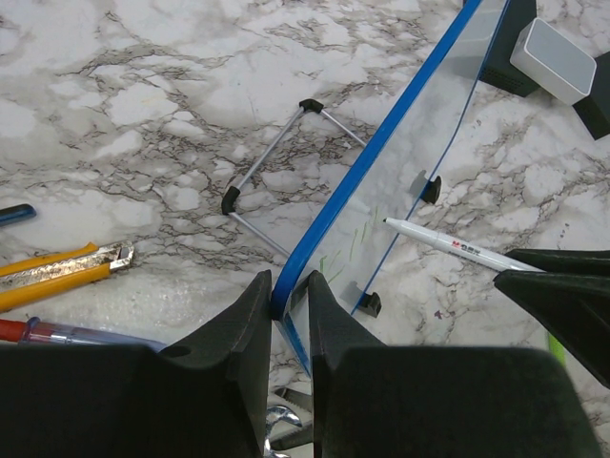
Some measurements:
What is the depth gap between the gripper fingertips and the yellow utility knife at (34, 279), along the approach direction only? Reply in plain English.
Answer: Only counting the approach direction, the yellow utility knife at (34, 279) is forward of the fingertip plane by 67 millimeters.
How far is the white marker at (439, 240) from the end of the gripper fingers? Reply in plain English.
Answer: The gap from the gripper tips to the white marker at (439, 240) is around 95 millimeters.
Side of the yellow utility knife at (34, 279) with respect to the end effector: left or right? Reply in plain English.
Answer: Relative to my fingers, the yellow utility knife at (34, 279) is on my left.
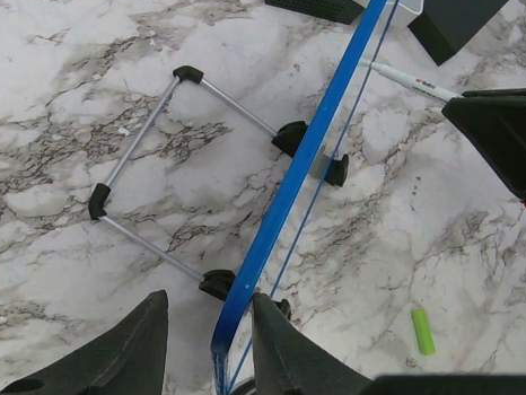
What is the depth gap between the gripper fingertips and the white marker at (402, 78), along the approach direction only? Reply in plain English.
Answer: Only counting the approach direction, the white marker at (402, 78) is forward of the fingertip plane by 225 millimeters.
Side of the white marker at (402, 78) with respect to the end effector: left or right? Reply in plain English.
Answer: Relative to my fingers, the white marker at (402, 78) is on my right.
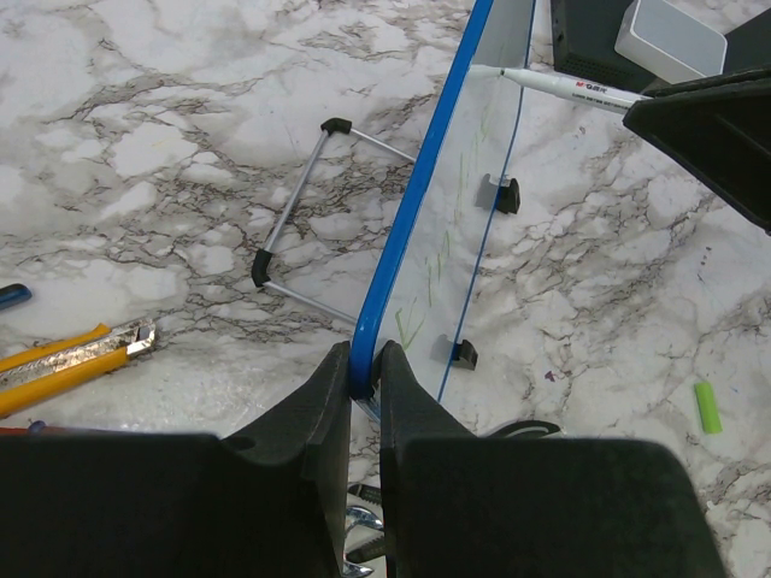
What is the depth gap between the gripper fingertips and the yellow utility knife at (39, 373), along the approach direction only? Reply in plain English.
Answer: Only counting the approach direction, the yellow utility knife at (39, 373) is forward of the fingertip plane by 61 millimeters.
Side of the yellow utility knife at (39, 373) with respect to the end effector: left or right? Reply in plain English.
Answer: Relative to my fingers, the yellow utility knife at (39, 373) is on my left.
